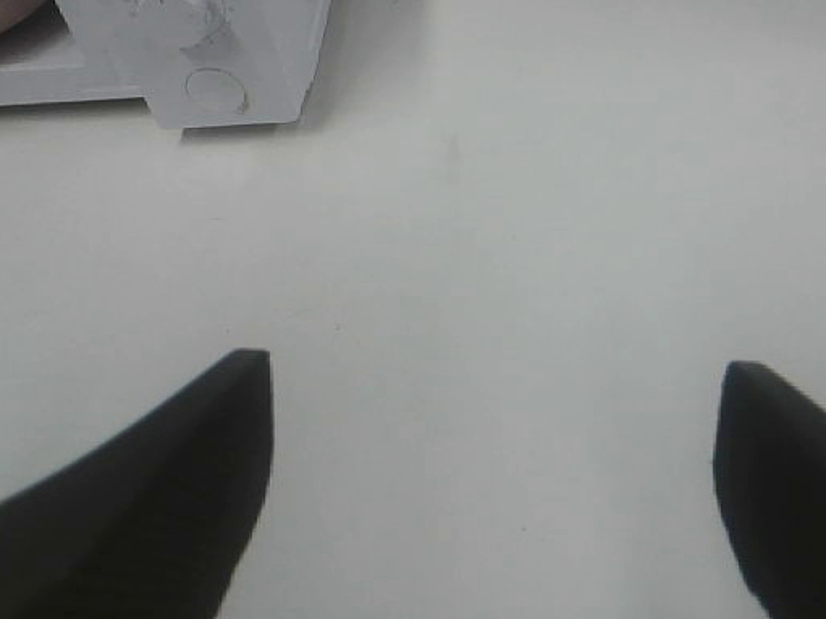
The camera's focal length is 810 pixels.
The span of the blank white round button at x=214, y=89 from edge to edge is 36 millimetres.
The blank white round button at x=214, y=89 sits 509 millimetres from the camera.
